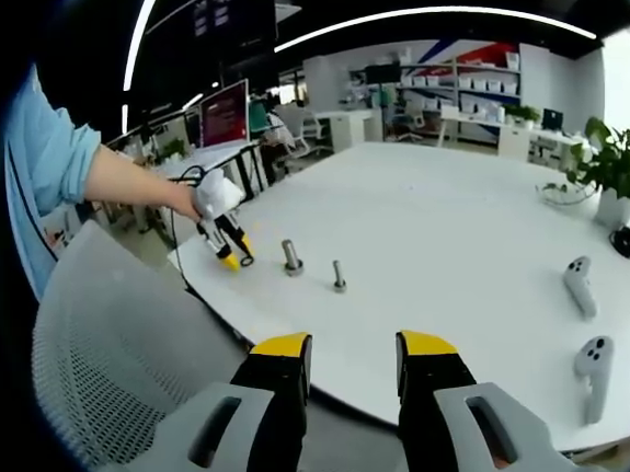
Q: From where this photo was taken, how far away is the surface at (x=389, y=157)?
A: Depth: 93 cm.
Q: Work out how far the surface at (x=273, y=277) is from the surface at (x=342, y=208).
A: Somewhere around 27 cm.
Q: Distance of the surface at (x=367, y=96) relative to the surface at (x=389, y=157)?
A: Straight line: 435 cm.
